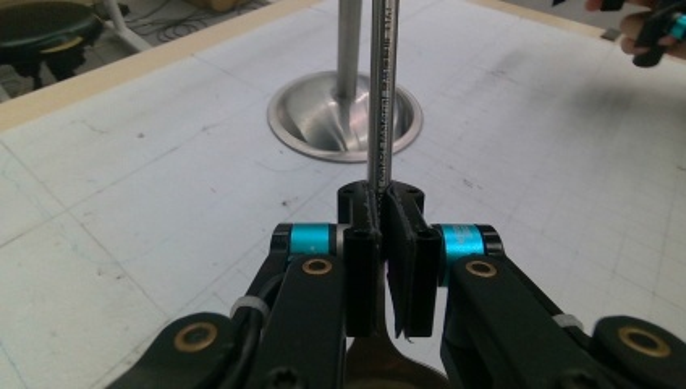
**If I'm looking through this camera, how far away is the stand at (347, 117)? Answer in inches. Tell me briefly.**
In this image, the depth of the stand at (347, 117) is roughly 12.7 inches.

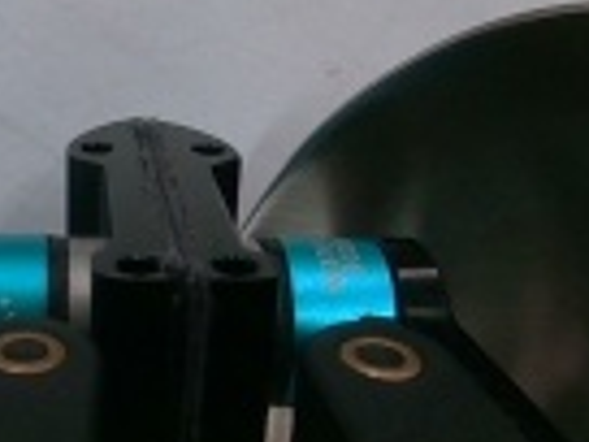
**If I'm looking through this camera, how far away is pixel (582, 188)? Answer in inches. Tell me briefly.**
In this image, the depth of pixel (582, 188) is roughly 4.3 inches.

